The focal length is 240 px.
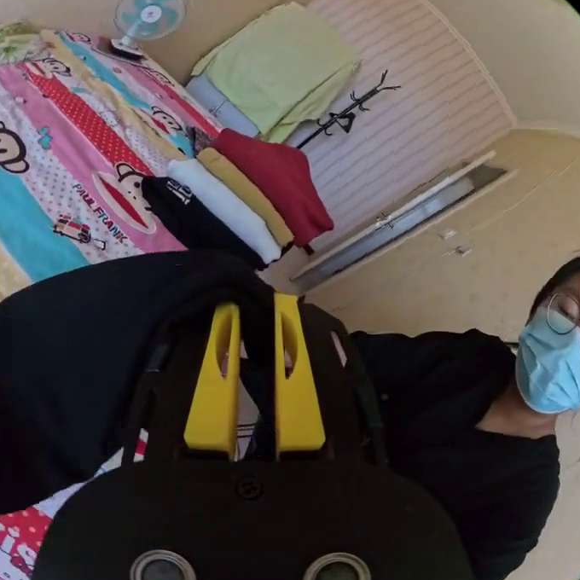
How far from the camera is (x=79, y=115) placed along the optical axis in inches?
15.27

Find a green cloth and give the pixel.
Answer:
[283,66]

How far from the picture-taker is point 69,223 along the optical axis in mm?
306

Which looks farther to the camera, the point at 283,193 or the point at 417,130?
the point at 417,130

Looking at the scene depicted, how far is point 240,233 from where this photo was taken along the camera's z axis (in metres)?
0.549

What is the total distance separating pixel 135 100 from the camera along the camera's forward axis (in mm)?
617

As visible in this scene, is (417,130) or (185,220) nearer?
(185,220)

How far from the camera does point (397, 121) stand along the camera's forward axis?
1.859 metres

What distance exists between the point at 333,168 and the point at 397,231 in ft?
2.941

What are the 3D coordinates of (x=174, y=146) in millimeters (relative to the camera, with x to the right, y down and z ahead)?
(-374, -492, 673)

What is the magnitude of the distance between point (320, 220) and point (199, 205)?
312 mm

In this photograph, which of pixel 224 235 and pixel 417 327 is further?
pixel 417 327

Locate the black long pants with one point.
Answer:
(19, 385)

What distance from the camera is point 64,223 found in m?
0.298

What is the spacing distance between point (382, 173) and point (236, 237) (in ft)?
7.195

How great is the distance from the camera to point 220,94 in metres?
1.640

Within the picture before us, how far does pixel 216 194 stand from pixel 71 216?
316mm

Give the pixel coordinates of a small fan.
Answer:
(148, 14)

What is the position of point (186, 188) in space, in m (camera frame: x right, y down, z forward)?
(-0.238, -0.242, 0.509)

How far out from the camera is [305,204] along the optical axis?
0.594m
